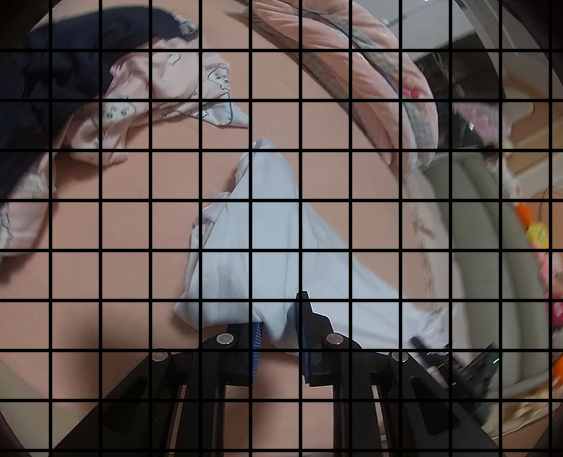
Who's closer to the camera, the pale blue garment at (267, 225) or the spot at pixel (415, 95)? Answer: The pale blue garment at (267, 225)
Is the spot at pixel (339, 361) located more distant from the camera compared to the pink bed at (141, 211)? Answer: No
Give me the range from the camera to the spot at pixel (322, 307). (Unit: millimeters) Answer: 170 mm
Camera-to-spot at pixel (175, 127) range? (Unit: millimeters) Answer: 168 mm
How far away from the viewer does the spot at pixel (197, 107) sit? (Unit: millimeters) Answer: 187 mm
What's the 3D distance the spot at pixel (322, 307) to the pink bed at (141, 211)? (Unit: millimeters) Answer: 158 mm
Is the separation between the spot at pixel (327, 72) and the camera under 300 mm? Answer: No
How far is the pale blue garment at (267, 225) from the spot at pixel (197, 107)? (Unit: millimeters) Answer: 167 mm
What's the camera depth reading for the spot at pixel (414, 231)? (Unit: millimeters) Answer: 665 mm
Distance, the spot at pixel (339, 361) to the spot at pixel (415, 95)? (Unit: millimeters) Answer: 855 mm
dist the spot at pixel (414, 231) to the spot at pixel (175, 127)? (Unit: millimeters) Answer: 777 mm
